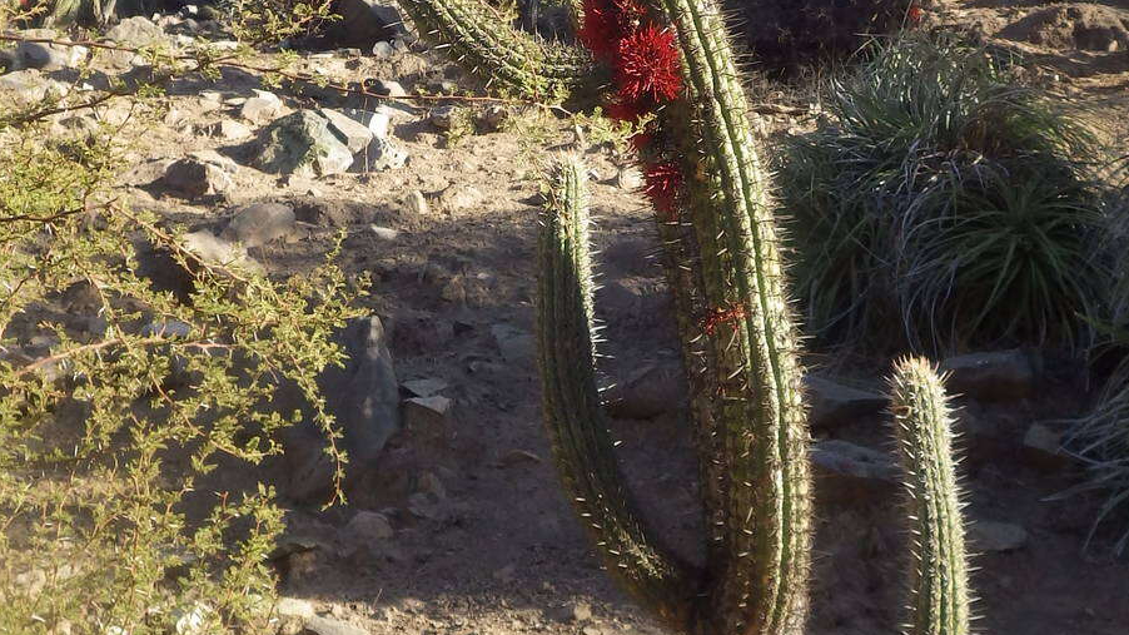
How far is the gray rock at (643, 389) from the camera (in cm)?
667.6
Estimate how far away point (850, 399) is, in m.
6.430
